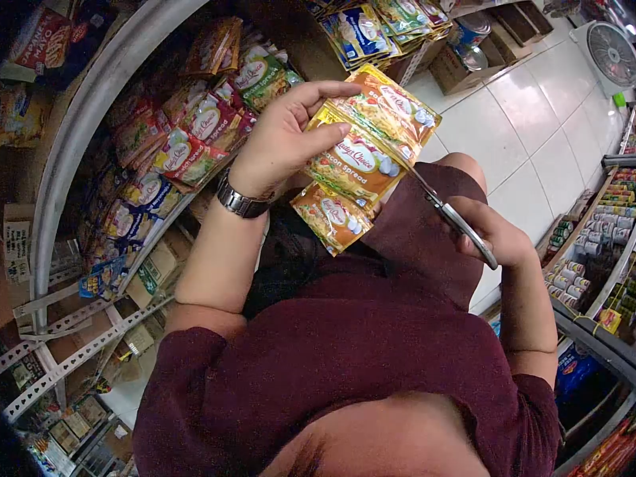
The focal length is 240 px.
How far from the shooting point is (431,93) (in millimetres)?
769

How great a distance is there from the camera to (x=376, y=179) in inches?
9.40

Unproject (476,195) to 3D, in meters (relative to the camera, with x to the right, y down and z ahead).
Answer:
(0.294, -0.080, 0.378)

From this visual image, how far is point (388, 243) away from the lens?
364 millimetres

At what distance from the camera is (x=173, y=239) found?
575 mm

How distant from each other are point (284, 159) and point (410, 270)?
0.796 ft

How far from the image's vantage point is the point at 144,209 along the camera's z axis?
0.413 m

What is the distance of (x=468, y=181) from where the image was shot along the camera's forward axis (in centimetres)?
38.0

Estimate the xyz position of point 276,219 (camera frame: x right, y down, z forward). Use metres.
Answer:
(-0.073, -0.032, 0.423)

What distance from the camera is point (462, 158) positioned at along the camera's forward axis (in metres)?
0.395

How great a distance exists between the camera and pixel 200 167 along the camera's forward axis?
38.7 centimetres

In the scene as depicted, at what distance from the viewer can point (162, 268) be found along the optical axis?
22.90 inches

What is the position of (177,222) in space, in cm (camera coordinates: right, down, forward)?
(-36.9, -4.0, 56.3)
